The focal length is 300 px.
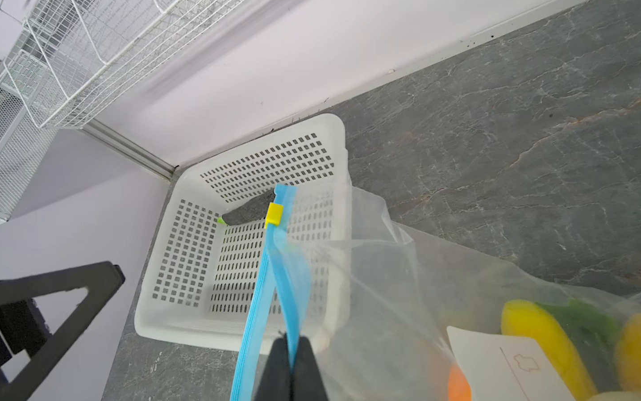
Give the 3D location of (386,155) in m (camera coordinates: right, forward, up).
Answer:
(0.092, 0.442, 0.062)

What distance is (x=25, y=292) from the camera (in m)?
0.13

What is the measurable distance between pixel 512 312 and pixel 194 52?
1.850ft

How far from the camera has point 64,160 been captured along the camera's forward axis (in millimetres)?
624

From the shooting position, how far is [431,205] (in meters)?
0.38

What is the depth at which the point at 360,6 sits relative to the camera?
17.03 inches

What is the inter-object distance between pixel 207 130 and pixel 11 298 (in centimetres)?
60.6

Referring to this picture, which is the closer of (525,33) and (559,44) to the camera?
(559,44)

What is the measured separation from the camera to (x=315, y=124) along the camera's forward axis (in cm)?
38.9

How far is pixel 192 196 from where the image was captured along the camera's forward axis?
537mm

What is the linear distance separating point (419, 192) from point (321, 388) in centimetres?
34.9

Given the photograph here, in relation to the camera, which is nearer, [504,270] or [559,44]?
[504,270]

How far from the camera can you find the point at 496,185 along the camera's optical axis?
35.3 centimetres

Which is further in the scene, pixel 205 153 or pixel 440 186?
pixel 205 153

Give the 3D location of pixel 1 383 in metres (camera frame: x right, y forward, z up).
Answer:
(-0.142, 0.123, -0.076)

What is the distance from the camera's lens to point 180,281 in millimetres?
492

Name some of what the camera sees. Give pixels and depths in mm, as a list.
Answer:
- zipper (257, 319): 111 mm

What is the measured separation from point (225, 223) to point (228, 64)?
0.28 metres
